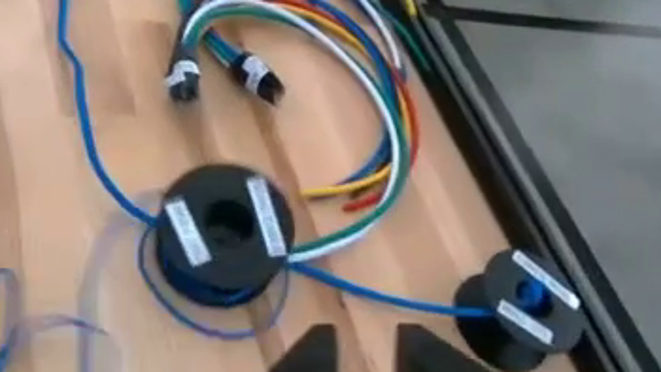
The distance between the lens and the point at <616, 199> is 1.87 meters.
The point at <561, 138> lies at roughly 1.94 meters from the camera.
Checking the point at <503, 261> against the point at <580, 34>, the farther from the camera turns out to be the point at <580, 34>.
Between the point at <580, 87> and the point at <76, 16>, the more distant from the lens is the point at <580, 87>.
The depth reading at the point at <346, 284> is 0.35 meters.
